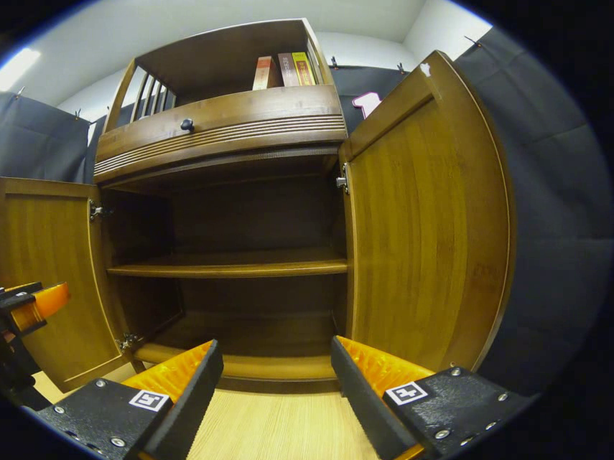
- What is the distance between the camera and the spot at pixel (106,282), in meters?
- 0.37 m
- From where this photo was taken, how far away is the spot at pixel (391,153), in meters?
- 0.20 m
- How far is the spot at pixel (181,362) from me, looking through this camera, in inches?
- 4 in
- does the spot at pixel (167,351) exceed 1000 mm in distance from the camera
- no
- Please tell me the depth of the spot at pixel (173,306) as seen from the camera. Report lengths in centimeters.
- 68 cm
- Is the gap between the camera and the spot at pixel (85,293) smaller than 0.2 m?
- no
